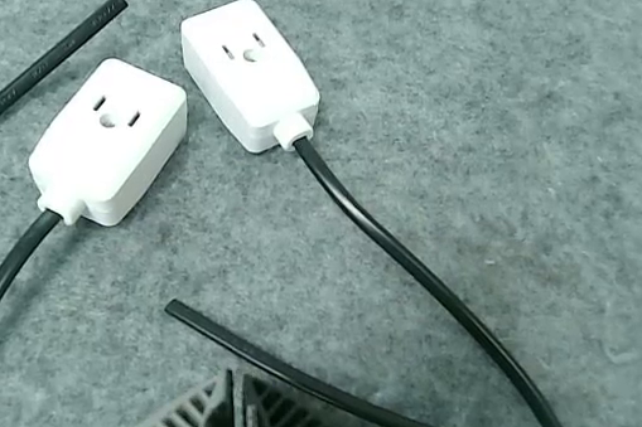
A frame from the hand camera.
The rounded socket located at column 110, row 139 has a depth from the camera of 166 mm.
The square socket located at column 249, row 69 has a depth from the camera of 183 mm.
The longest side of the square socket located at column 249, row 69 is approximately 53 mm.
